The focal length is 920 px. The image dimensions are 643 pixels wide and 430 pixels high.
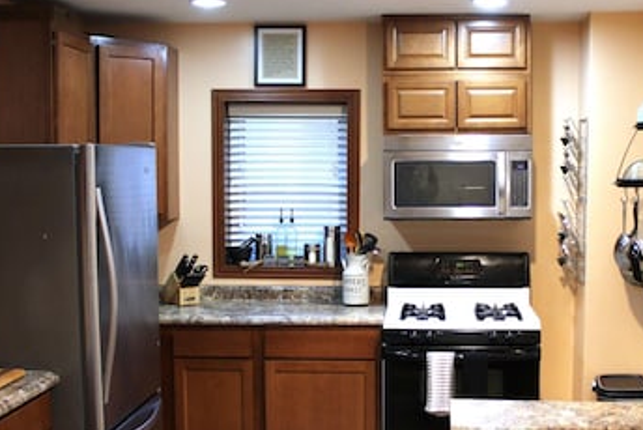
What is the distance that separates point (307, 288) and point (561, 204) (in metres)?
1.37

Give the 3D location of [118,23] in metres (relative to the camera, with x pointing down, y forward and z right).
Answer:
(-0.95, 4.79, -0.99)

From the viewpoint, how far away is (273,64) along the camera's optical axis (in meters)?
4.74

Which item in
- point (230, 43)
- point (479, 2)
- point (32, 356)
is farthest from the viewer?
point (230, 43)

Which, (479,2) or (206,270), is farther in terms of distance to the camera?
(206,270)

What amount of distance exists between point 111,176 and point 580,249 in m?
2.34

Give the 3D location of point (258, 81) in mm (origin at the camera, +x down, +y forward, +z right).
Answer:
(-671, 4764, -308)

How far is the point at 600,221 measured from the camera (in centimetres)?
430

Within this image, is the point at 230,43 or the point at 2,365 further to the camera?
the point at 230,43

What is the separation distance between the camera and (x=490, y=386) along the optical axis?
4.02 metres

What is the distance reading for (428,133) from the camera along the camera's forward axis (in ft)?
14.2

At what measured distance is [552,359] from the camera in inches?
184

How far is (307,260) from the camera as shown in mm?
4824

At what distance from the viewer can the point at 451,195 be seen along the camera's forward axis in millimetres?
4314

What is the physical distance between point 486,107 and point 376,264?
3.38 feet

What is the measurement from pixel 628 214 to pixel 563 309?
2.21 feet

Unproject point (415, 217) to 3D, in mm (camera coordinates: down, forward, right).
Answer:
(13, 4343, 446)

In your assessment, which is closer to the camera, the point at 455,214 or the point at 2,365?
the point at 2,365

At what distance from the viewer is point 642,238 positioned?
415 cm

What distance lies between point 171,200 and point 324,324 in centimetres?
110

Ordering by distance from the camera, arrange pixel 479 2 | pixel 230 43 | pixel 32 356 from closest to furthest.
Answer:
pixel 32 356, pixel 479 2, pixel 230 43

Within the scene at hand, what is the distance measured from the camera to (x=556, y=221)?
4.62 meters

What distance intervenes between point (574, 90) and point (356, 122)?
1117 mm
